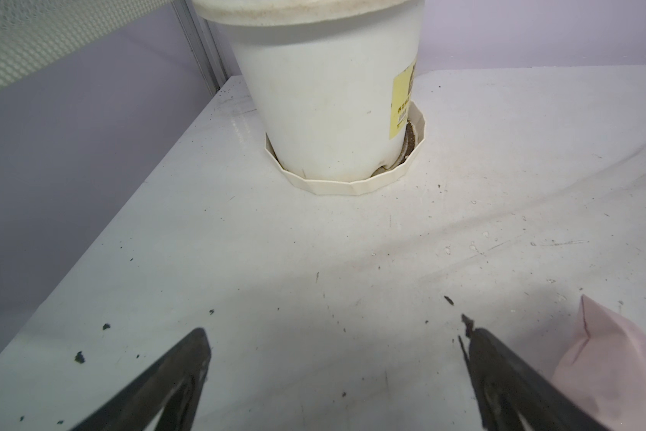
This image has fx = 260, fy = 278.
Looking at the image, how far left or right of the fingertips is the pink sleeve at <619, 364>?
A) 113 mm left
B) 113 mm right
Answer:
B
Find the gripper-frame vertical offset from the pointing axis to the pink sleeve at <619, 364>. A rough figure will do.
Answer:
17 mm down
